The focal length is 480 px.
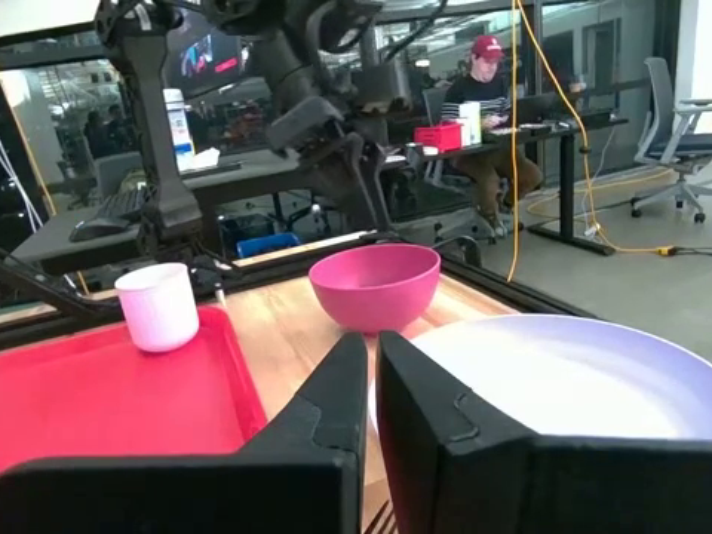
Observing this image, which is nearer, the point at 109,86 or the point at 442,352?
the point at 442,352

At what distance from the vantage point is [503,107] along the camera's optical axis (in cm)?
319.0

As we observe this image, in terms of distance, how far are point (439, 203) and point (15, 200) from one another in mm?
3154

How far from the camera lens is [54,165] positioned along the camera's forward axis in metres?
3.473

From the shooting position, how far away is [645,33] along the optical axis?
490.9 centimetres

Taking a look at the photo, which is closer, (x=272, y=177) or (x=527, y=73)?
(x=272, y=177)

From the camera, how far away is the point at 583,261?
3.361m

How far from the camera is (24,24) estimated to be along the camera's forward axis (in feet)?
10.143

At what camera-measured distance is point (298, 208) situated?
4.896 m

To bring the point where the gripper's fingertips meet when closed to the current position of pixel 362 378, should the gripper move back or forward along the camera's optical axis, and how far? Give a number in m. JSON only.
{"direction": "back", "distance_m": 0.030}

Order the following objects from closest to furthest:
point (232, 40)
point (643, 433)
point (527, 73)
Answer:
point (643, 433), point (232, 40), point (527, 73)

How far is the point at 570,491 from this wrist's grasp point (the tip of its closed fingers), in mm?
74

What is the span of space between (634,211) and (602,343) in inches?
172.90

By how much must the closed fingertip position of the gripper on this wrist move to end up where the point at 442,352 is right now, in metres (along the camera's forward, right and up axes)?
(0.356, 0.079, -0.062)

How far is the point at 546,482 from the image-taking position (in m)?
0.038

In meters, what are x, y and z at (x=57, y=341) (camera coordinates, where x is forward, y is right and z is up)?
(0.590, -0.386, -0.097)

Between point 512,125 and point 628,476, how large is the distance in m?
3.260

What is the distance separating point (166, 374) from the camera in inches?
20.32

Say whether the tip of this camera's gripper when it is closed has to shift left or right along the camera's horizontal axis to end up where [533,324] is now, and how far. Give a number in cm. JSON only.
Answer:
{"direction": "right", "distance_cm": 16.4}

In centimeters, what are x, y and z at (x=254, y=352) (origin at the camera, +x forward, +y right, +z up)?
(55.0, -11.8, -9.9)

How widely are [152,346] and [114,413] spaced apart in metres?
0.116

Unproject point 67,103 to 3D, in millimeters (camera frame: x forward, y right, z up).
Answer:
(3431, -2162, 1229)

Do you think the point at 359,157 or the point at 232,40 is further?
the point at 232,40

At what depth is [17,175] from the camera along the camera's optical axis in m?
3.246

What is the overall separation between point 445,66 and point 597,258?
2.159 m

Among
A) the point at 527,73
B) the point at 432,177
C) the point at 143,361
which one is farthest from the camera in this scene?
the point at 527,73

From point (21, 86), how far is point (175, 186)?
3.606 metres
